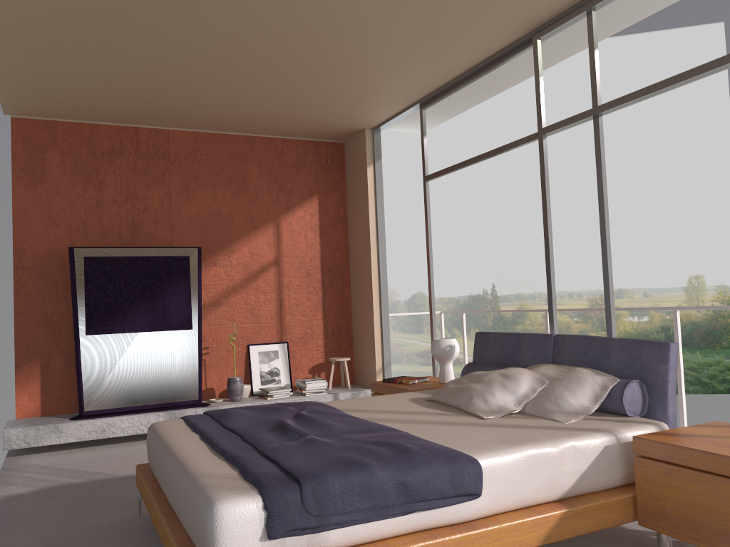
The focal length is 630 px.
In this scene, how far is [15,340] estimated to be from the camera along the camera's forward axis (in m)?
5.95

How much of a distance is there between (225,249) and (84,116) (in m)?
1.90

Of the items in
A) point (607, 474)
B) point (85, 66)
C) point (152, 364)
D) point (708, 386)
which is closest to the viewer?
point (607, 474)

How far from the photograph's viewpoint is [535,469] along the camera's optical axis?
105 inches

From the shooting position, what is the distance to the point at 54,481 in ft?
15.3

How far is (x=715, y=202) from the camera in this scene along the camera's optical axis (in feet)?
70.7

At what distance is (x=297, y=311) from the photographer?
7169 millimetres

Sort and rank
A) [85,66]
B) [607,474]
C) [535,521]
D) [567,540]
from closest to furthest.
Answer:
[535,521]
[607,474]
[567,540]
[85,66]

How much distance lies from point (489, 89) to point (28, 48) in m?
3.84

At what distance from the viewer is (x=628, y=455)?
289 cm

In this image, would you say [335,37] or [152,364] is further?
[152,364]

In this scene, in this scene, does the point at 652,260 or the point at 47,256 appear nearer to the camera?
the point at 47,256

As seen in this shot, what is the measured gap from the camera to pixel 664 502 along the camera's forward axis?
8.66 feet

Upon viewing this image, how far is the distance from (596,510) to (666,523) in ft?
0.91

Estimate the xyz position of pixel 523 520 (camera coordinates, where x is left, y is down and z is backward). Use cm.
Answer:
(-64, 99, -255)

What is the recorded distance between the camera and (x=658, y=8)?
14.4 feet

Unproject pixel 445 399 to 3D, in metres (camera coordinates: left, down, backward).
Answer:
(-0.48, 0.75, -3.76)

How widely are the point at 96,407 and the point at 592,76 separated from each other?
4.96 metres

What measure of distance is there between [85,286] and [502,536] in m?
4.69

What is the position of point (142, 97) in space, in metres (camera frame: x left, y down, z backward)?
(2.01, -1.59, -5.71)

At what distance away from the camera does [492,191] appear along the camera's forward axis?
23379 mm

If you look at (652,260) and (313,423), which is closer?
(313,423)

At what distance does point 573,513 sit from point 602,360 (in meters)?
1.14
